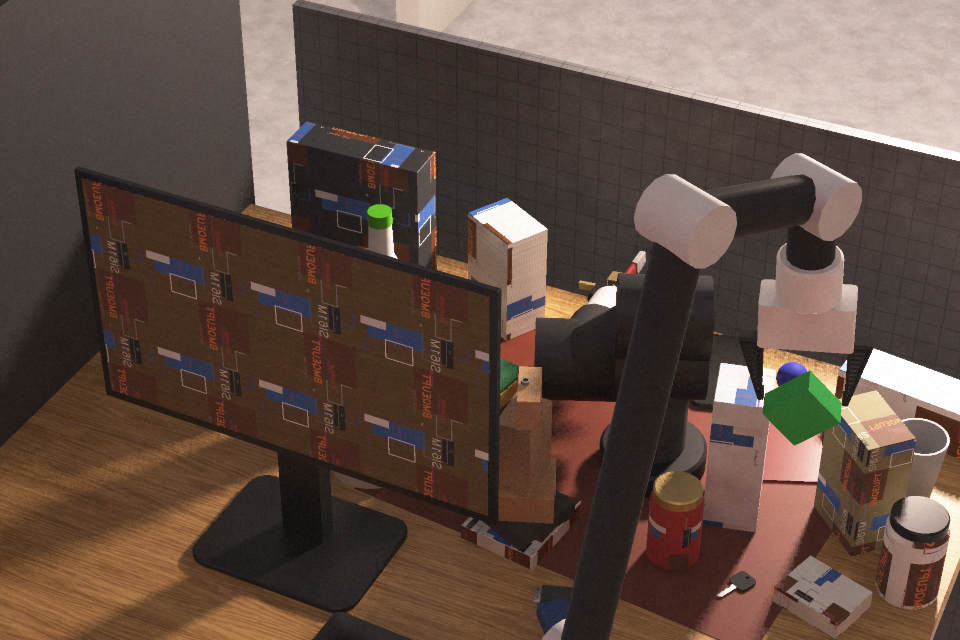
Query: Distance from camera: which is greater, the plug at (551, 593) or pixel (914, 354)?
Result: Pixel (914, 354)
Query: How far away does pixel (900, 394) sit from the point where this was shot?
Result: About 244 centimetres
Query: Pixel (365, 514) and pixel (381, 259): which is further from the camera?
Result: Pixel (365, 514)
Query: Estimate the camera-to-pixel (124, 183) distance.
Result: About 210 centimetres
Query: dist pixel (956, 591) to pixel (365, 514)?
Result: About 109 centimetres
